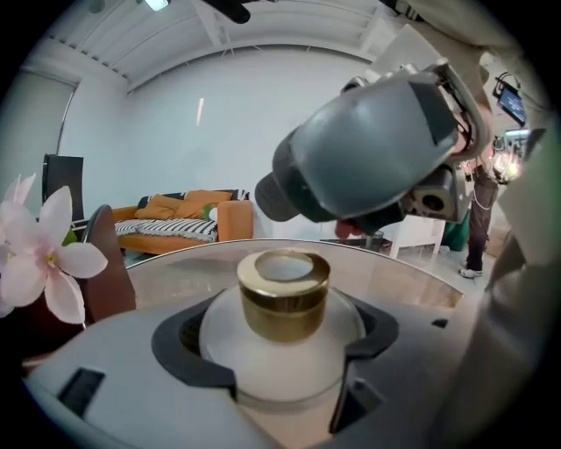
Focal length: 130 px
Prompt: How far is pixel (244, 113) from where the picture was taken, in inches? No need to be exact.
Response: roughly 49 in

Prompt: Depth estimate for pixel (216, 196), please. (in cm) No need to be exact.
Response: roughly 125 cm

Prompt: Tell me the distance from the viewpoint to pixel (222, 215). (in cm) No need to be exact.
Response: roughly 77 cm

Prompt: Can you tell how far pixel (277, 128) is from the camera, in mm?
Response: roughly 1298 mm

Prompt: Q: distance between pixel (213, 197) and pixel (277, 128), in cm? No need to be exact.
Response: roughly 104 cm

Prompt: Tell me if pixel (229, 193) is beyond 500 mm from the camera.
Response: yes

